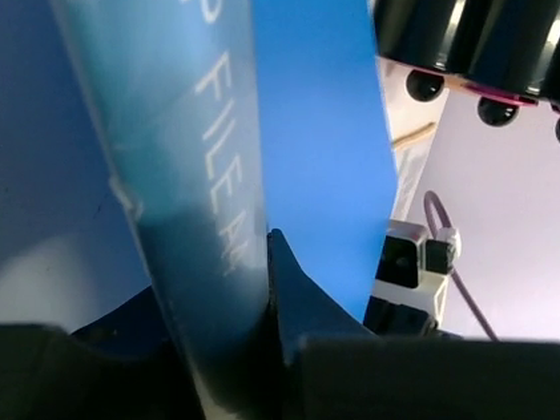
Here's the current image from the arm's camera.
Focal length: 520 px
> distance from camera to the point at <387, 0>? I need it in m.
~0.332m
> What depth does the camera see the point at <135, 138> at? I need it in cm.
~5.1cm
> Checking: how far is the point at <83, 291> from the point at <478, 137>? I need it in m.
~0.854m
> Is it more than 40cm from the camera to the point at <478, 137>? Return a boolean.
true
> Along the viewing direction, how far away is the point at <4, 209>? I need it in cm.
~12.7cm
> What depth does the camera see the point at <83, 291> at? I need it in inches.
~6.7in
